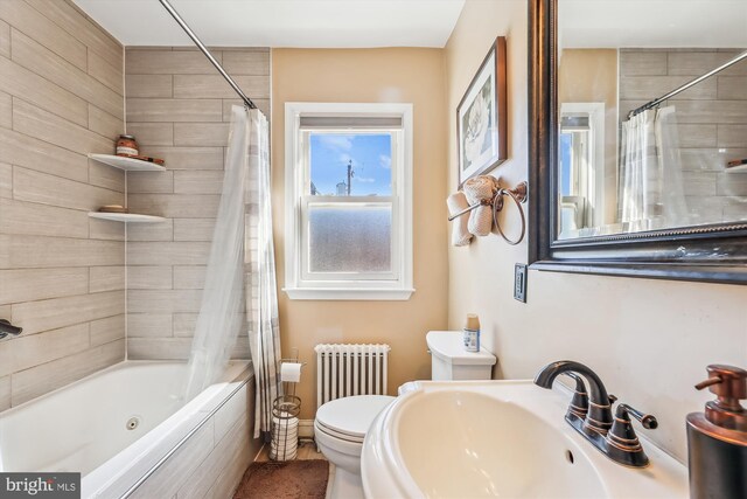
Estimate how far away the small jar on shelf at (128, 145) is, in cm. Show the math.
Edge pixels: (115, 146), (138, 146)
Actual size ≈ 13.9 cm
Apparent size = 138 - 115 = 23 px
Focal length ≈ 310 px
Distance from the camera = focal length · actual size / apparent size = 310 · 13.9 / 23 = 187.3 cm
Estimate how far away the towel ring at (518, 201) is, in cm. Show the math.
Edge pixels: (520, 183), (518, 244)
Actual size ≈ 20.4 cm
Apparent size = √((520 - 518)² + (244 - 183)²) = 61 px
Distance from the camera = focal length · actual size / apparent size = 310 · 20.4 / 61 = 103.7 cm
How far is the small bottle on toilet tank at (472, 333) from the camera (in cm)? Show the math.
Edge pixels: (472, 313), (471, 352)
Actual size ≈ 15.8 cm
Apparent size = √((472 - 471)² + (352 - 313)²) = 39 px
Distance from the camera = focal length · actual size / apparent size = 310 · 15.8 / 39 = 125.6 cm
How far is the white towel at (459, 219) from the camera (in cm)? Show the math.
Edge pixels: (456, 191), (462, 246)
Actual size ≈ 26.6 cm
Apparent size = √((462 - 456)² + (246 - 191)²) = 55 px
Distance from the camera = focal length · actual size / apparent size = 310 · 26.6 / 55 = 149.9 cm
